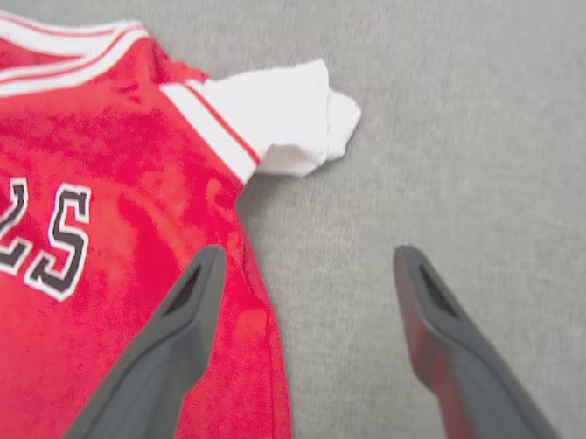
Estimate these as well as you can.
How far is the garment from where the picture was taken? 0.238 m.
With the gripper opened to 0.03 m, will the white sleeve at (270, 116) fit between the fingers? (Y/N) N.
How far away from the viewer does the white sleeve at (270, 116) sit? 0.216 m.
